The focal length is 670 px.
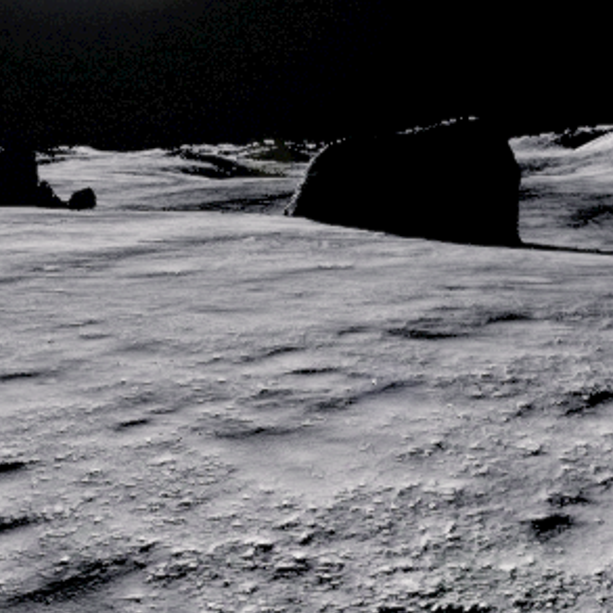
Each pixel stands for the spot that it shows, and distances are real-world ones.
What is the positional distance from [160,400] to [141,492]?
2.23 metres

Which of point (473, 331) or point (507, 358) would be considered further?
point (473, 331)

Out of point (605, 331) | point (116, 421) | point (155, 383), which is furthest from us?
point (605, 331)

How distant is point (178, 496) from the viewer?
527 centimetres

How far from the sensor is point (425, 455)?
5753mm

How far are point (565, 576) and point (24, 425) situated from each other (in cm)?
536

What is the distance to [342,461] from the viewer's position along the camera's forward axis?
225 inches

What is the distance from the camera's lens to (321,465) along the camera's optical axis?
5.67m

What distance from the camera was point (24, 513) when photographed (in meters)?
5.17

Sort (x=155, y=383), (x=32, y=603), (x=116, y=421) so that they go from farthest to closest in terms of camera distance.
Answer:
(x=155, y=383) > (x=116, y=421) > (x=32, y=603)

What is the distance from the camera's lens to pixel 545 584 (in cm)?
392

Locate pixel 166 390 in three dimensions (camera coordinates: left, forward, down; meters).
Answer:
(1.62, 7.89, 0.95)

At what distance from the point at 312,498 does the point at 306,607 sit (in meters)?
1.26

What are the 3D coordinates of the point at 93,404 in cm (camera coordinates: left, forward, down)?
(235, 753, 106)

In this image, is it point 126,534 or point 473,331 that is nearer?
point 126,534

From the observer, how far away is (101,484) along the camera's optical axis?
18.3ft

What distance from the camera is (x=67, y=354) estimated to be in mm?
9710

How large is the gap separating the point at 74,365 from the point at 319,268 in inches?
316

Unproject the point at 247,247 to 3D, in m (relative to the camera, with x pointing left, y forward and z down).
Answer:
(1.80, 20.74, -1.86)

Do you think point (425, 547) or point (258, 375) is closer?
point (425, 547)

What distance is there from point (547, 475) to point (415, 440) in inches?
48.0

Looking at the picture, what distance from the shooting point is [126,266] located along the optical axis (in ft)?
58.8

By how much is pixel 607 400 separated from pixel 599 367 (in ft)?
3.93
